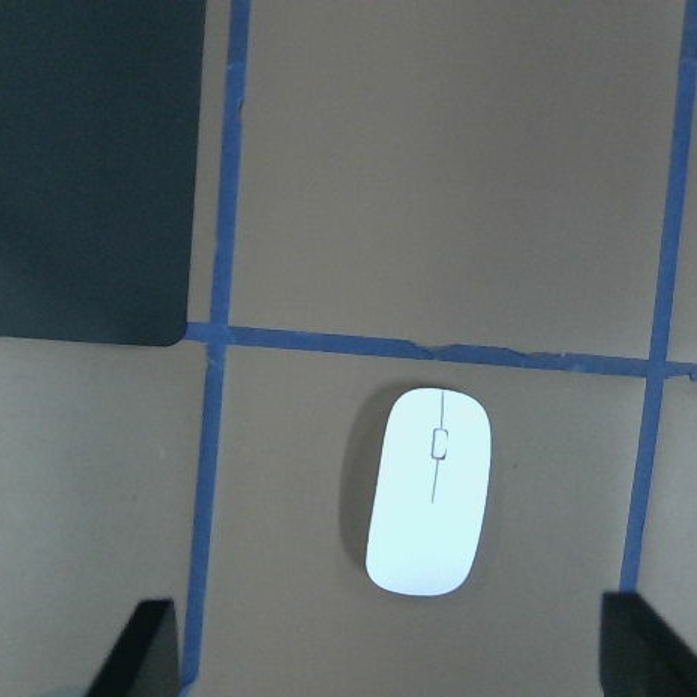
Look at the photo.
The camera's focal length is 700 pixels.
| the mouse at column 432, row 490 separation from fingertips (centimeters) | 21 |
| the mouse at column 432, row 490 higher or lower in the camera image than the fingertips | higher |
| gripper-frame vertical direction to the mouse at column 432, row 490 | down |
